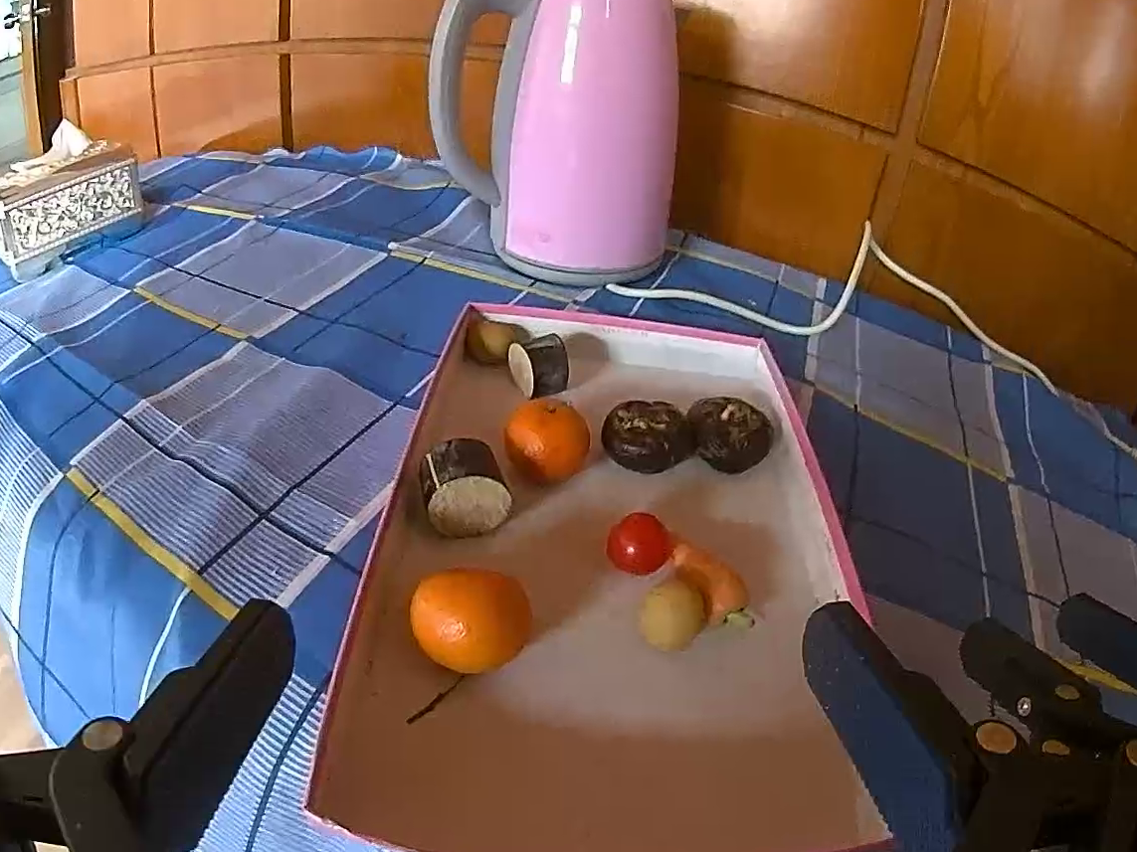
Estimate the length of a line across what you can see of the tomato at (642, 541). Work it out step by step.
Real size: about 2.6 cm
Opposite edges: (613, 566), (663, 525)
Apparent size = sqrt((663 - 613)^2 + (566 - 525)^2) = 65 px
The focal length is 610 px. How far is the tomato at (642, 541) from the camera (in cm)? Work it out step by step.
Distance = focal length * real size / apparent size = 610 * 2.6 / 65 = 24.4 cm
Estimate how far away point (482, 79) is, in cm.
59.1
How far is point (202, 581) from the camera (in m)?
0.220
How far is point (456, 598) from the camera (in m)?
0.190
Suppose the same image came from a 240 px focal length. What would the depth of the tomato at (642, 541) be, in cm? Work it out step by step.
Distance = focal length * real size / apparent size = 240 * 2.6 / 65 = 9.6 cm
